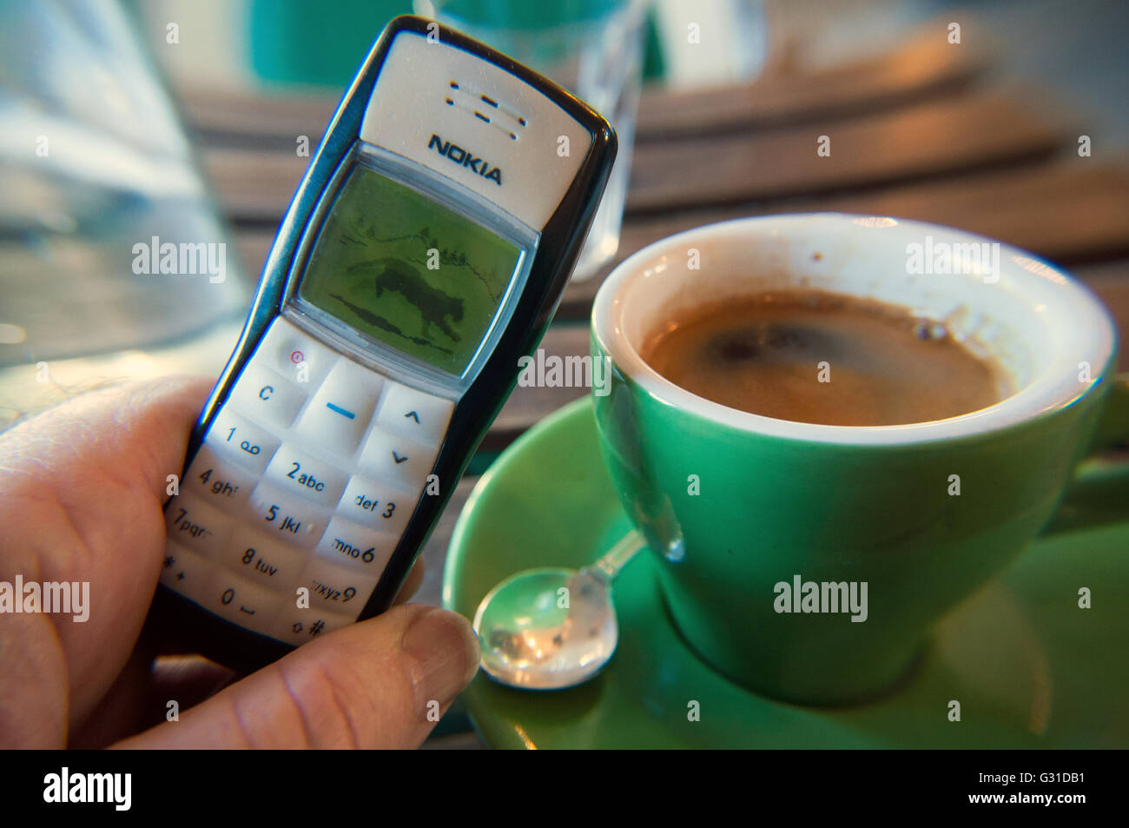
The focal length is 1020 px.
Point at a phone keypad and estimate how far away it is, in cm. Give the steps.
Location: (300, 488)
Edge pixels: (228, 619), (366, 368)
Apparent span = √((366 - 228)² + (619 - 368)²) = 286 px
Actual span ≈ 4.5 cm
Distance from the camera = focal length × actual span / apparent span = 1020 × 4.5 / 286 = 16.0 cm
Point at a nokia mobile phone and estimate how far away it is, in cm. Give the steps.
Location: (379, 341)
Edge pixels: (221, 658), (515, 66)
Apparent span = √((515 - 221)² + (658 - 66)²) = 661 px
Actual span ≈ 10.4 cm
Distance from the camera = focal length × actual span / apparent span = 1020 × 10.4 / 661 = 16.0 cm
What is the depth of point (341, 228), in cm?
16.4
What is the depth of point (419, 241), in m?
0.164
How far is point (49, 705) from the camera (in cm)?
13.2
